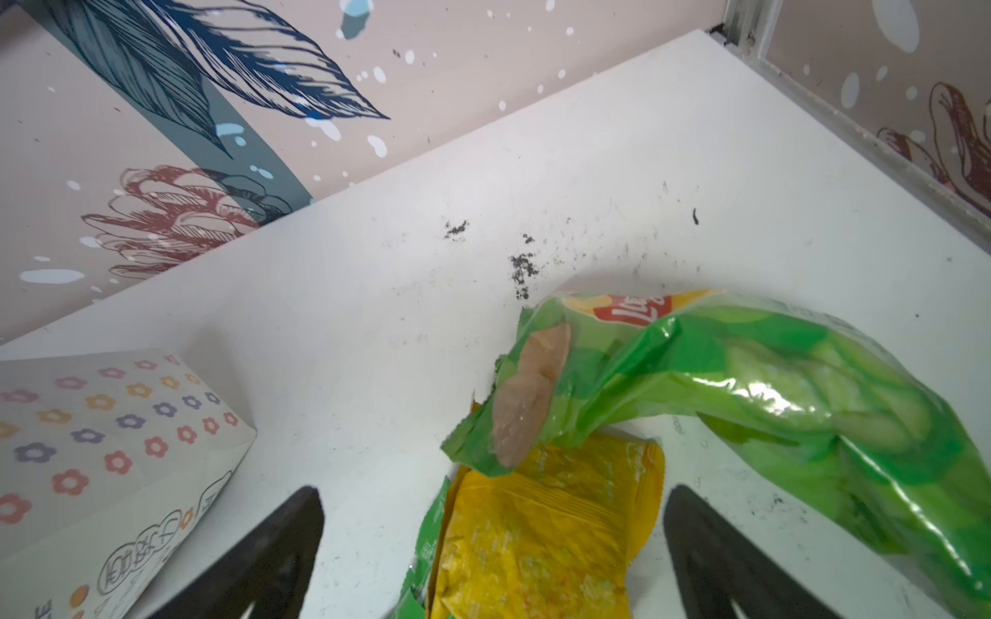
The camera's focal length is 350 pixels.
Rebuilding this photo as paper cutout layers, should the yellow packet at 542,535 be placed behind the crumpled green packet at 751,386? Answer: Yes.
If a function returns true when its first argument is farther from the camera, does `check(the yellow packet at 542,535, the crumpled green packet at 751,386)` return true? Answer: Yes.
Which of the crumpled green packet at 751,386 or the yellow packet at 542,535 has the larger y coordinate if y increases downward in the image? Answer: The yellow packet.
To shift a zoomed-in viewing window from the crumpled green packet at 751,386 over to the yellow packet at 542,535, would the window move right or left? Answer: Left.
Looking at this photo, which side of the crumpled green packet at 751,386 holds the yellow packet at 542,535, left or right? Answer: Left.
